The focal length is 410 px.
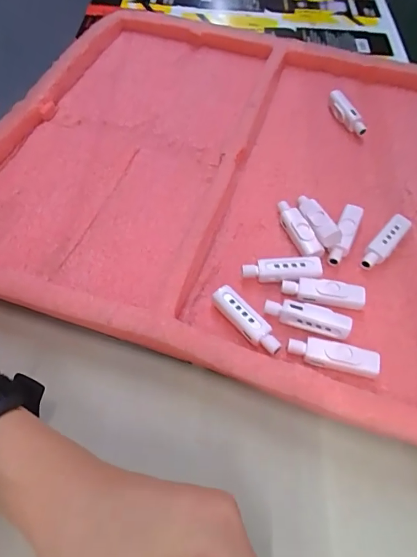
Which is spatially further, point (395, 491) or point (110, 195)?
point (110, 195)

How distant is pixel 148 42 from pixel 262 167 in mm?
238

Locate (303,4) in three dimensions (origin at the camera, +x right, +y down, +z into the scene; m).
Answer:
(0.132, -0.381, 0.575)

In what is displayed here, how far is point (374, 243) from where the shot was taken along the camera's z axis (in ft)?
1.012

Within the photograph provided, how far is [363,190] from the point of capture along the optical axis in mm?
362

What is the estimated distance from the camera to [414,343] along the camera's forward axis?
279mm

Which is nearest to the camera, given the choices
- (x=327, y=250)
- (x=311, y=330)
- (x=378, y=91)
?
(x=311, y=330)

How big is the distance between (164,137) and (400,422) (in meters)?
0.298

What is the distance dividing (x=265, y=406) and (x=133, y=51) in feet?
1.358

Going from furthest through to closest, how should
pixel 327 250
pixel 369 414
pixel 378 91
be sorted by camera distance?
pixel 378 91
pixel 327 250
pixel 369 414

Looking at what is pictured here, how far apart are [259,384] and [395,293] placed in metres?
0.129

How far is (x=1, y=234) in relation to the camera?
0.322 m

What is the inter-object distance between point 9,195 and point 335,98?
1.028 feet

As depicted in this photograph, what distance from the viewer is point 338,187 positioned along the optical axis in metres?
0.364

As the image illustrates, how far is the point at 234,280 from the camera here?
0.302 m

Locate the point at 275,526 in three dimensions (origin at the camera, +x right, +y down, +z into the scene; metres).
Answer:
(0.038, 0.139, 0.231)

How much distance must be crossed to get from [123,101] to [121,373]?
0.893 feet

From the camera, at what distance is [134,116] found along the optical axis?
39.2 centimetres

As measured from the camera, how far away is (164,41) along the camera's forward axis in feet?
1.548

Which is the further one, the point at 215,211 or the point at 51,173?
the point at 51,173

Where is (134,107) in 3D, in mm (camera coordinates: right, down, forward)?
(-71, -164, 396)

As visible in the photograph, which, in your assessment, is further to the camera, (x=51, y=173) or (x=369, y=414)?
(x=51, y=173)

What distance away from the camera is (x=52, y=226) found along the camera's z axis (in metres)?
0.324
